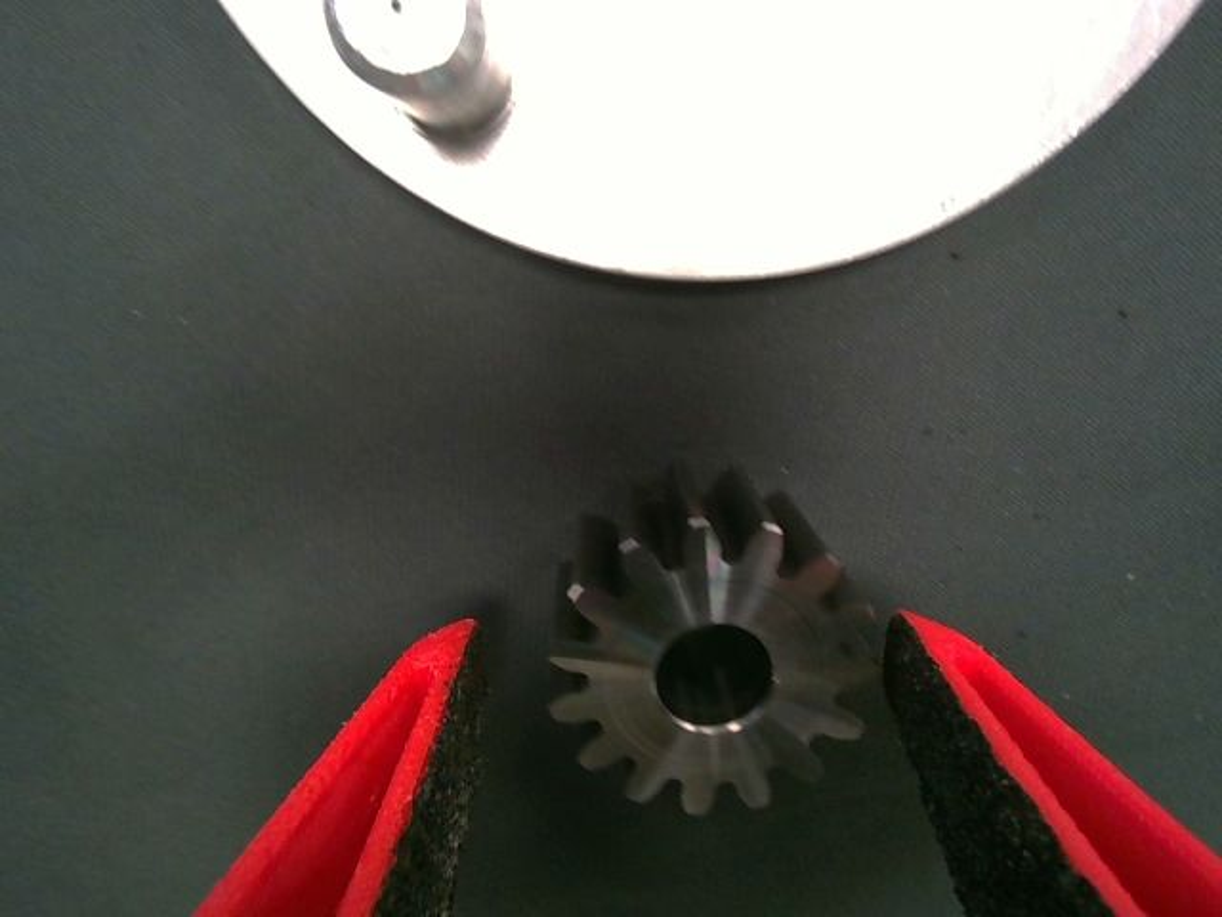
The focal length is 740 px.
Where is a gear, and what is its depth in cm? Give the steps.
Location: (711, 652)
Edges: (562, 604), (864, 680)
Apparent size = √((864 - 562)² + (680 - 604)²) = 311 px
Actual size ≈ 3.9 cm
Distance from the camera = focal length · actual size / apparent size = 740 · 3.9 / 311 = 9.3 cm
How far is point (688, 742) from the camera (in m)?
0.094
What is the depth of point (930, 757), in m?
0.084
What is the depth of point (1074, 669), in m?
0.121
